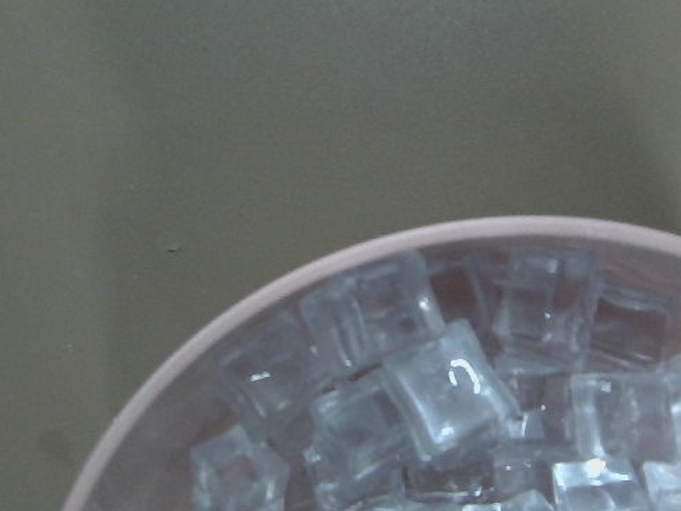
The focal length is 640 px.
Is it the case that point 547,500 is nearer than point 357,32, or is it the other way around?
point 547,500

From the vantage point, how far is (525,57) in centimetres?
21.0

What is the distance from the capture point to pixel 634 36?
0.21 m

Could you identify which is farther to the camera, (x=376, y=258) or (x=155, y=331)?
(x=155, y=331)

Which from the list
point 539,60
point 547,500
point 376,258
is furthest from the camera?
point 539,60

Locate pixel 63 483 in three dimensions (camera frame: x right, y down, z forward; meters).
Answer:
(-0.099, 0.082, 0.238)

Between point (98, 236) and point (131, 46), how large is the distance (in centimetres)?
6.6

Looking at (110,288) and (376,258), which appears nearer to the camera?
(376,258)

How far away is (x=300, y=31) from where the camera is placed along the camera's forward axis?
214 mm

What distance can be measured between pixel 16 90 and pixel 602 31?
198 millimetres

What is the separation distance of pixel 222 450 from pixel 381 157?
0.10 m

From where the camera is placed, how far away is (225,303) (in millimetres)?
226

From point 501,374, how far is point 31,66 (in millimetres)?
183

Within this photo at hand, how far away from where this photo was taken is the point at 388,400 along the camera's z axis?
16.0 centimetres

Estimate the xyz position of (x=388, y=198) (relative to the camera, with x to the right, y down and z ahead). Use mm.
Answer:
(16, -19, 218)

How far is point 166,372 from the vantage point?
5.08 inches

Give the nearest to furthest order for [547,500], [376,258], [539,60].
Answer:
[376,258]
[547,500]
[539,60]

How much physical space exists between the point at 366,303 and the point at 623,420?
0.07m

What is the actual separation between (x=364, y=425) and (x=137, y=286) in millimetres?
105

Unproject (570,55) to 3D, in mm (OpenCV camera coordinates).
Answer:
(76, -66, 209)

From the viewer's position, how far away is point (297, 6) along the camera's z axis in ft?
0.70

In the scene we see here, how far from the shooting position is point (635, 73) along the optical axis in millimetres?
208

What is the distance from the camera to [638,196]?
21.3 centimetres
